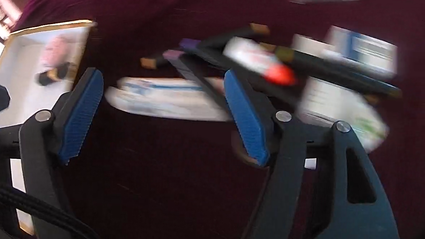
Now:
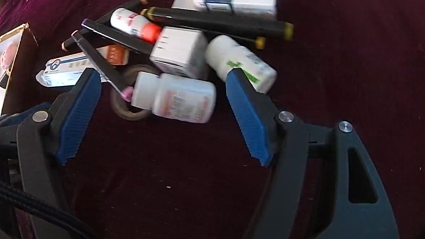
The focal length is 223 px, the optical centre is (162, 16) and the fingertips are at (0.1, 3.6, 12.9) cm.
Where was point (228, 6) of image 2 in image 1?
[365, 66]
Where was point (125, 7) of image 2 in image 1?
[242, 36]
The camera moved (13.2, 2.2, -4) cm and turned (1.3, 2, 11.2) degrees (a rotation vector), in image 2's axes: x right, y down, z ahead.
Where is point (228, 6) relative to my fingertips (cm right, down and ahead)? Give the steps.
Same point in image 1: (365, 66)
Lens distortion: too large to triangulate
Estimated depth ≈ 19.5 cm
Right of the camera ≈ 6.0 cm
Down from the camera ≈ -0.9 cm
Offset = (right, down, depth) - fingertips = (6.0, -0.9, 19.5) - (0.1, 3.6, 12.9) = (5.9, -4.5, 6.6) cm
Between the fingers? no
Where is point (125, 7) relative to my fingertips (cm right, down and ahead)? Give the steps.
Same point in image 1: (242, 36)
Lens distortion: small
Corrected for the turn = (242, 36) rotated by (-1.3, -2, -11.2) degrees = (236, 26)
Disparity in x = 236 - 125 = 111 px
Pixels from centre = 236 - 162 = 74 px
Depth = (focal length · move right - pixels from centre · move ahead) / disparity = (223 · 13.2 - 74 · (-4)) / 111 = (2943.6 - (-296)) / 111 = 3239.6 / 111 = 29.2 cm
Right of the camera = (x - centre x) · depth / focal length = (125 - 162) · 29.2 / 223 = -4.8 cm
Down from the camera = (y - centre y) · depth / focal length = (7 - 16) · 29.2 / 223 = -1.2 cm
Offset = (right, down, depth) - fingertips = (-4.8, -1.2, 29.2) - (0.1, 3.6, 12.9) = (-4.9, -4.8, 16.3) cm
Between the fingers? no
